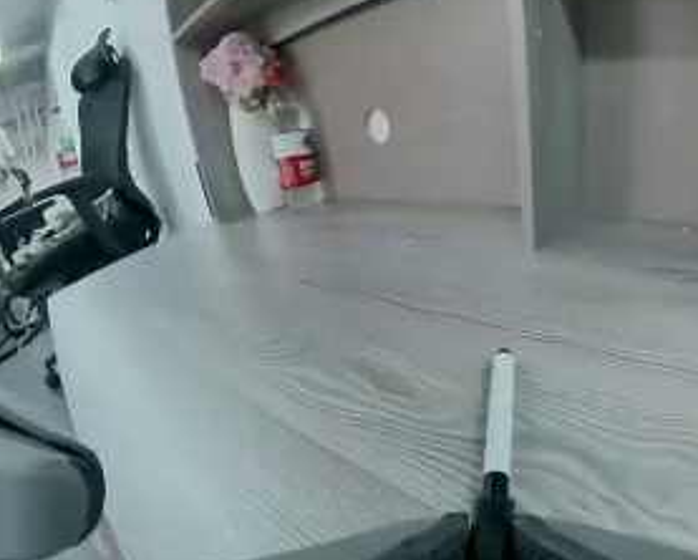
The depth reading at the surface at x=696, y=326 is 0.142 metres.
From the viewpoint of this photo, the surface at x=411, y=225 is 0.423 metres away.
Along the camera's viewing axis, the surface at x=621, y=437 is 0.105 metres out.
